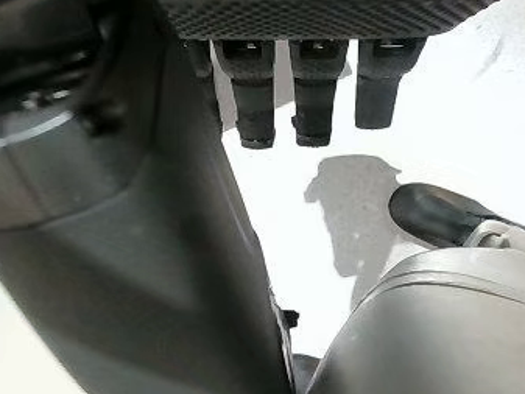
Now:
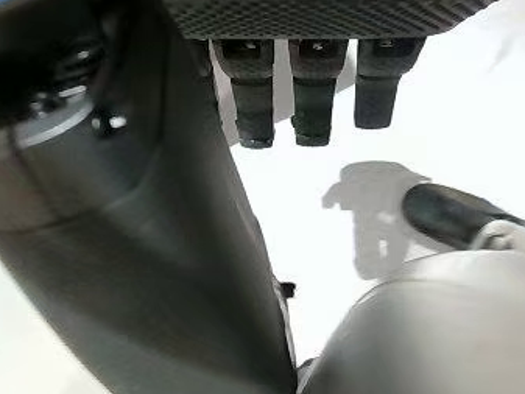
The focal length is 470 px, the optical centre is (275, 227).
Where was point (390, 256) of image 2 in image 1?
[375, 254]
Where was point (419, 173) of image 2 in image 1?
[406, 173]
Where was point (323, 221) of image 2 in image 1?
[310, 223]
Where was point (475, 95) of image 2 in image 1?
[467, 95]
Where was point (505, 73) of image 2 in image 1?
[498, 75]
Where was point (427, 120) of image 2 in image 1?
[418, 119]
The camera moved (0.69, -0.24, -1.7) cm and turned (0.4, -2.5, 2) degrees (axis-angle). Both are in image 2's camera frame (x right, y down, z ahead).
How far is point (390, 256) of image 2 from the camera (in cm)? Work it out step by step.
Match in image 1: (375, 254)
Lens distortion: small
With the camera's turn undone = (375, 254) rotated by (-0.4, 2.5, -2) degrees = (398, 254)
Parallax in x = 398 − 390 = 8 px, too small to triangulate
Depth by eye ≈ 65.0 cm
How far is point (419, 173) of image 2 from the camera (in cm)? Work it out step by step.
Match in image 1: (406, 173)
Lens distortion: small
With the camera's turn undone = (406, 173) rotated by (-0.4, 2.5, -2) degrees = (426, 171)
Parallax in x = 426 − 419 = 7 px, too small to triangulate
Depth by eye ≈ 64.3 cm
